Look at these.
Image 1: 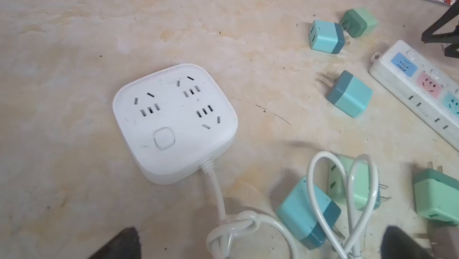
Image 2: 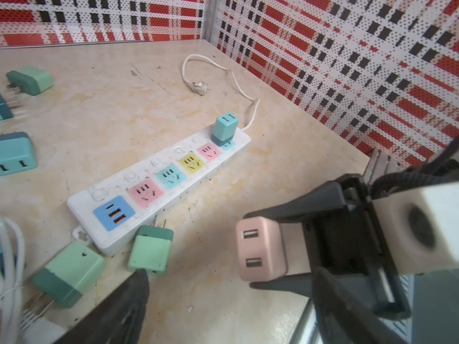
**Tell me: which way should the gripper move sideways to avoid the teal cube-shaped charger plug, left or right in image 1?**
left

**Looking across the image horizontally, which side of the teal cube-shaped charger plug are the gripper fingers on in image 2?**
right

